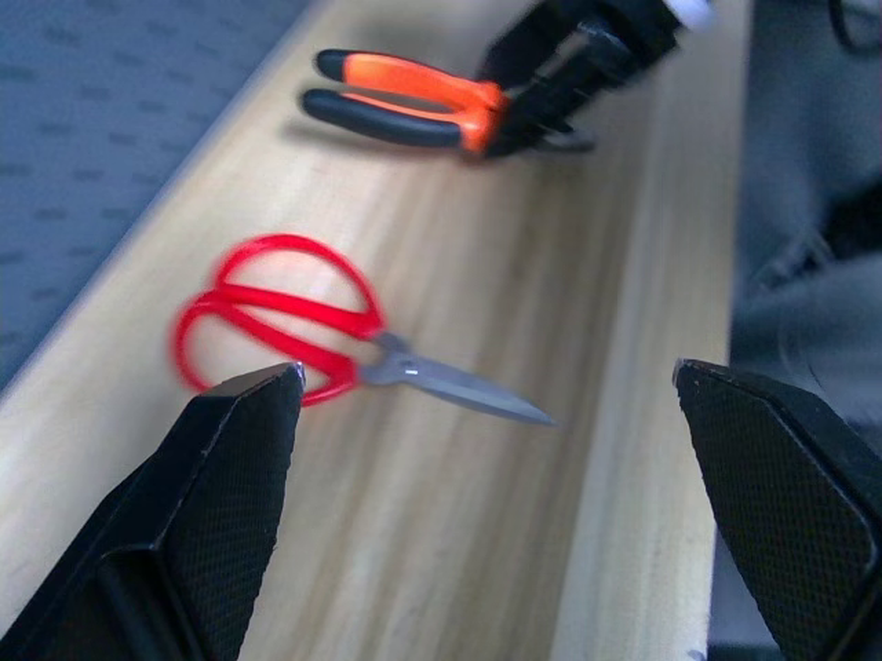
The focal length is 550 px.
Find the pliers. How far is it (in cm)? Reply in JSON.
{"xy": [528, 90], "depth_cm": 27.1}
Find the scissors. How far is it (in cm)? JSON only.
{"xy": [228, 299], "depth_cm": 24.6}
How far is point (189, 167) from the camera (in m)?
0.30
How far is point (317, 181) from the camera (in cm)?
29.7
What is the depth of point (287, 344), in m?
0.24
